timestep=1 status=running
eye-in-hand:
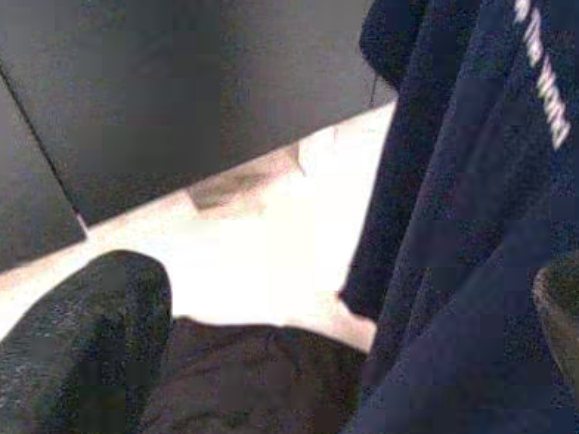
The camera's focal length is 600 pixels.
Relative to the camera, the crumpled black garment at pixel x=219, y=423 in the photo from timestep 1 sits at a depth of 76.3 centimetres.
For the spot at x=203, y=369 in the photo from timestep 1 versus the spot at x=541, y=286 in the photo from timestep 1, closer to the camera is the spot at x=541, y=286 in the photo from timestep 1.
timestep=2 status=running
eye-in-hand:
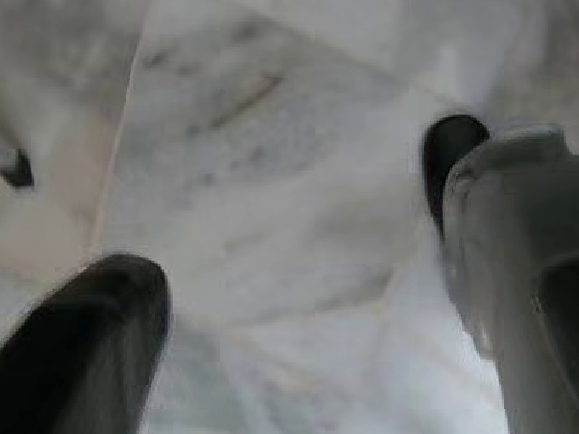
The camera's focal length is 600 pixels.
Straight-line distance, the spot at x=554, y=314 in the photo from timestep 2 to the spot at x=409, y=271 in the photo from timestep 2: 51.4 centimetres.
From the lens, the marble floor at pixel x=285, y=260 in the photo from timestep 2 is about 61.3 centimetres away.
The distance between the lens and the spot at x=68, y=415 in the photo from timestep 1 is 6.3 centimetres.
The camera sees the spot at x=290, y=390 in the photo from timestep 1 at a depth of 79.3 centimetres.
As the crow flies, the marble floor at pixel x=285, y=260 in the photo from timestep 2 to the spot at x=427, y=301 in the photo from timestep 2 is 15.1 centimetres.
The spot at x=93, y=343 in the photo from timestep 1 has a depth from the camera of 6.9 centimetres.
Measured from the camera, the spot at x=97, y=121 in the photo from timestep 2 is 62.0 centimetres away.
